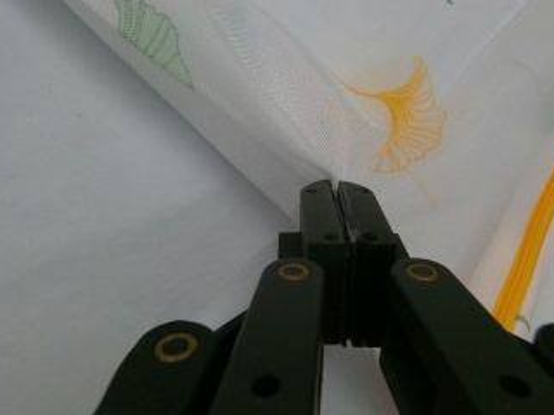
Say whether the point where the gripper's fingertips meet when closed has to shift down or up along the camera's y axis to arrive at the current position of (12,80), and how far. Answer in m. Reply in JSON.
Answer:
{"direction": "up", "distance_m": 0.038}

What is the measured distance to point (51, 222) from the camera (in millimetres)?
102

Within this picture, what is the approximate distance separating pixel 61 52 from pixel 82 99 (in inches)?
0.64

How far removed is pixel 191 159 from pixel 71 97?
3.8 cm

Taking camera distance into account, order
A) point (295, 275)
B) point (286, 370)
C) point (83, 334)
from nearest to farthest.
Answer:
point (286, 370)
point (295, 275)
point (83, 334)

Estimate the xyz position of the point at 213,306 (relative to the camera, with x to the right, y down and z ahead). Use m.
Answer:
(-0.018, 0.028, 0.107)

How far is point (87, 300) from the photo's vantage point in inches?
3.91

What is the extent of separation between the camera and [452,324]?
58 mm

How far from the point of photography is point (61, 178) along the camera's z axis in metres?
0.105

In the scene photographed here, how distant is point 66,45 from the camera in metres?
0.115

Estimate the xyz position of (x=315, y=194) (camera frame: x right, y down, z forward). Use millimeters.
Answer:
(11, -4, 105)

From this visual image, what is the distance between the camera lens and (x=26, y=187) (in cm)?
10.2

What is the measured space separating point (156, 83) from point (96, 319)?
0.210ft

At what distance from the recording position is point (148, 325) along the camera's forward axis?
0.332ft

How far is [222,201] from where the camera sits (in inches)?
4.55

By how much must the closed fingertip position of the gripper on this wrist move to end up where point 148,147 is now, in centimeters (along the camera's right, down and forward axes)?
(-5.4, -2.0, 0.3)

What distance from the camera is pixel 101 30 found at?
0.341 ft

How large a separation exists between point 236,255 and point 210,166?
0.089 ft

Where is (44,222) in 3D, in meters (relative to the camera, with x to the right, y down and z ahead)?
(-0.061, 0.004, 0.101)

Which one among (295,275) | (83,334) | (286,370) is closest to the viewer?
(286,370)

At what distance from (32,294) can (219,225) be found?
50 mm

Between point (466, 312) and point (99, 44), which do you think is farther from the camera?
point (99, 44)

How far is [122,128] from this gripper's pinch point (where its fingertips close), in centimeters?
6.6

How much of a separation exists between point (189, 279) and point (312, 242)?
43 millimetres

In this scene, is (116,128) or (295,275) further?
(116,128)

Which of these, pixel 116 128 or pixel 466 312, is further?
pixel 116 128
